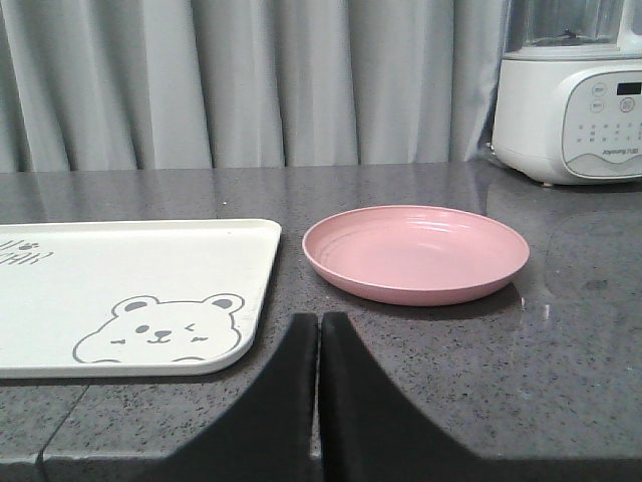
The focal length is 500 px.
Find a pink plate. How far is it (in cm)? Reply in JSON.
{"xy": [395, 255], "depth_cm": 47.3}
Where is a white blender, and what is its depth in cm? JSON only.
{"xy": [567, 128], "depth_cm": 62.4}
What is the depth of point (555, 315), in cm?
37.9
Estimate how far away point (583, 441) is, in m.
0.264
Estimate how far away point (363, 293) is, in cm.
38.7
